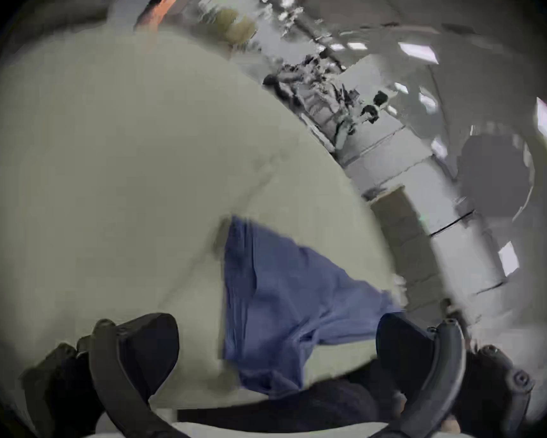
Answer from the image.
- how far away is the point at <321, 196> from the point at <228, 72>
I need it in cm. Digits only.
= 57.3
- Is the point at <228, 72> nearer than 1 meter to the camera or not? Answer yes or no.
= yes
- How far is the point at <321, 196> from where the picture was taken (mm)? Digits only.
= 467
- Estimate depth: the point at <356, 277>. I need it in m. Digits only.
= 0.407
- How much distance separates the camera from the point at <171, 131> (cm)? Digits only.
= 18.7
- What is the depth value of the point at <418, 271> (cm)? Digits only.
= 90.4
